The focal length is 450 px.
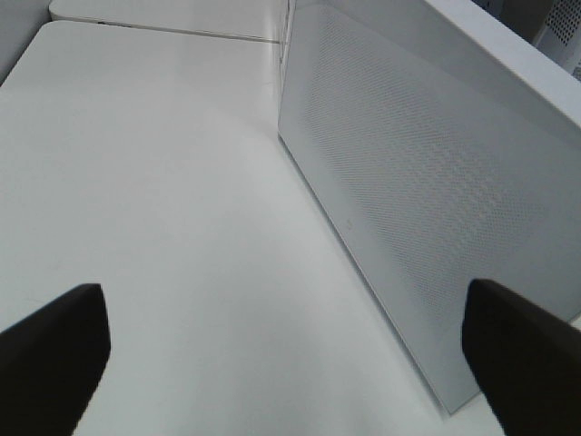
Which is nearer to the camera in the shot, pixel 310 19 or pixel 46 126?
pixel 310 19

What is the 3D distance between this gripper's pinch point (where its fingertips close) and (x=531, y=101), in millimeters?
176

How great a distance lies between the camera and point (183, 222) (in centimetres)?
45.2

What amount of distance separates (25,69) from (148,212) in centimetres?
30.3

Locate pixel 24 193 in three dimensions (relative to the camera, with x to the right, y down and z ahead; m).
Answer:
(-0.267, -0.005, 0.457)

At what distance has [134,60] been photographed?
62.9 centimetres

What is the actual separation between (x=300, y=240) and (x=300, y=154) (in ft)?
0.340

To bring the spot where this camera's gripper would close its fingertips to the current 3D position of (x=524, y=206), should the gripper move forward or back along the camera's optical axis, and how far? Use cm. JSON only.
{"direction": "forward", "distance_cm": 12.1}

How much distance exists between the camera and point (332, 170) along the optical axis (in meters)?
0.436

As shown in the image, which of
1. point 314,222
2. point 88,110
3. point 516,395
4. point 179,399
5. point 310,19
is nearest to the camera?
point 516,395

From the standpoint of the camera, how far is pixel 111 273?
40.7cm

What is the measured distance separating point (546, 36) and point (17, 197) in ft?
1.982

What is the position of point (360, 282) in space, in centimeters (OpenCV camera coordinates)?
(6.8, 8.0, 42.6)

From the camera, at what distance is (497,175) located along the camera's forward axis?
25.4 centimetres

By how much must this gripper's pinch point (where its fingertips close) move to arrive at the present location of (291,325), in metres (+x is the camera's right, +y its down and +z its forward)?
(0.003, 0.079, 0.269)

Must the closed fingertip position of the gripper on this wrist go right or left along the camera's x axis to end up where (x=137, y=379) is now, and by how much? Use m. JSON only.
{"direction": "left", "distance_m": 0.117}

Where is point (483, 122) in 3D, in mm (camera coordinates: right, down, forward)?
(109, -43, 253)

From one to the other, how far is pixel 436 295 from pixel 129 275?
10.39 inches

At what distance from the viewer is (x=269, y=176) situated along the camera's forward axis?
19.92 inches

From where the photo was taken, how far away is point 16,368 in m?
0.082

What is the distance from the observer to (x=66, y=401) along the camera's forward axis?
9.9 cm

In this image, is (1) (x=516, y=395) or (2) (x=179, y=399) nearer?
(1) (x=516, y=395)

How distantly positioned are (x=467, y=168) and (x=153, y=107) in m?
0.415

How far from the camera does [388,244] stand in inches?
14.77

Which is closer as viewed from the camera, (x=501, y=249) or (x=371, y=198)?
(x=501, y=249)

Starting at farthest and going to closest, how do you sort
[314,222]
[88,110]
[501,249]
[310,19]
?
[88,110] > [314,222] > [310,19] > [501,249]
